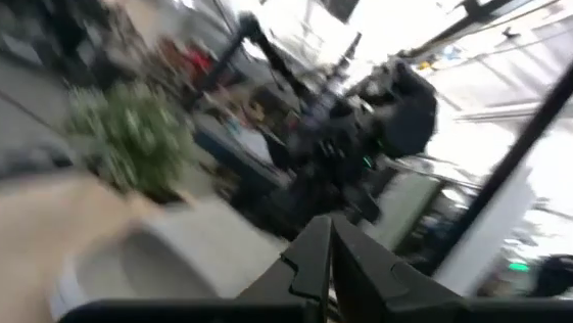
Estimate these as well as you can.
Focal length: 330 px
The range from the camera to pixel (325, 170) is 43.5 centimeters.
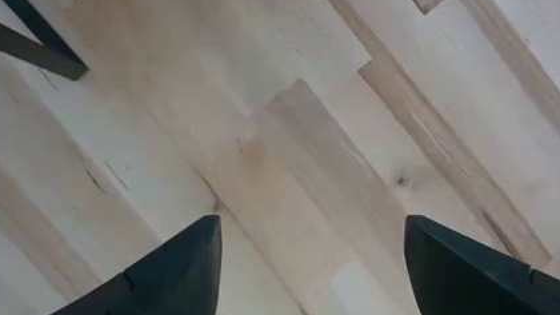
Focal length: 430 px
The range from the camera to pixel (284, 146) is 27.8 centimeters.
